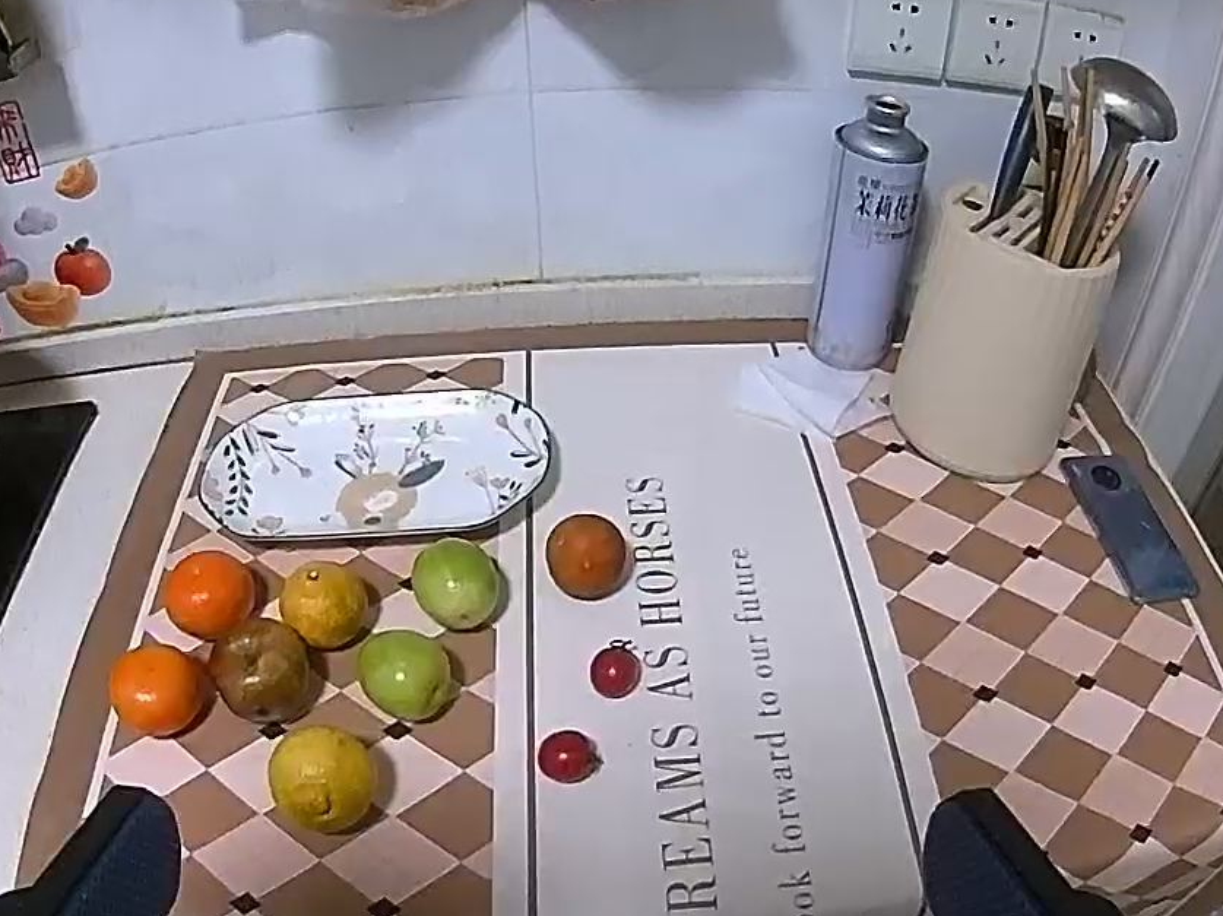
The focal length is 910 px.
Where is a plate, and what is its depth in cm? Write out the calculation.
Position in the image: (382, 469)
Opposite edges: (198, 476), (553, 455)
Size in the image = √((553 - 198)² + (476 - 455)²) = 356 px
Real size ≈ 28.3 cm
Distance = focal length × real size / size in the image = 910 × 28.3 / 356 = 72.3 cm
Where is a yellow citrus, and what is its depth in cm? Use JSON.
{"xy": [323, 776], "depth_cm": 46.8}
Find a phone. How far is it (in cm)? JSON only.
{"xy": [1127, 528], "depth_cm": 62.1}
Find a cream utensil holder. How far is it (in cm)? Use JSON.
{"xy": [1003, 364], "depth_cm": 59.7}
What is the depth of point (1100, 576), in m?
0.598
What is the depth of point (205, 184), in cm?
71.4
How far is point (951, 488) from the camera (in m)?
0.669
